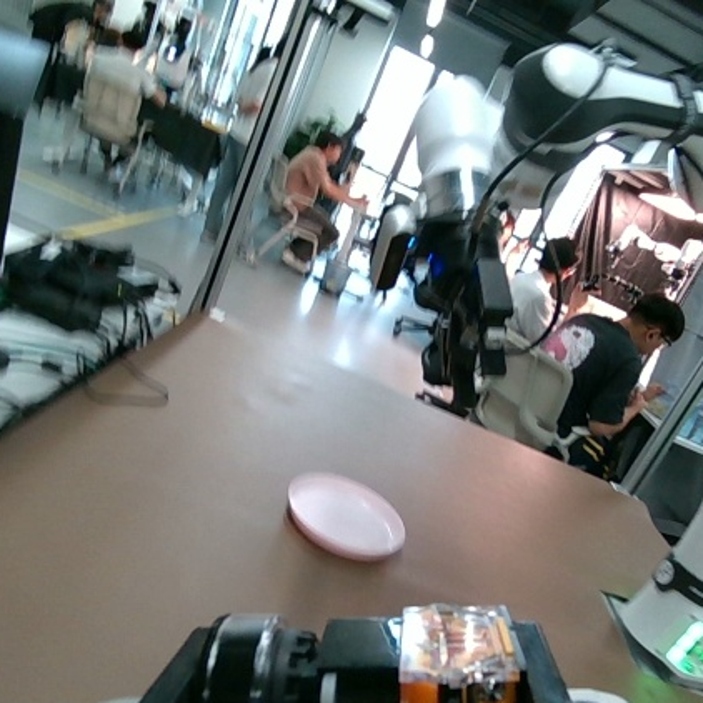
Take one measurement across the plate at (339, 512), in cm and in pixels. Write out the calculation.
Real size ≈ 18.3 cm
Opposite edges: (289, 490), (401, 545)
Size in the image = √((401 − 289)² + (545 − 490)²) = 125 px
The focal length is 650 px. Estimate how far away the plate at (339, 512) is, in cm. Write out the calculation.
Depth = focal length × real size / size in the image = 650 × 18.3 / 125 = 95.2 cm
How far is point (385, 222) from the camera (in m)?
0.737
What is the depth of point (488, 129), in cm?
69.8
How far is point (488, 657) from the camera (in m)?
0.132
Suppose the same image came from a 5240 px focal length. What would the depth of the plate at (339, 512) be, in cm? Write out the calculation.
Depth = focal length × real size / size in the image = 5240 × 18.3 / 125 = 767.1 cm
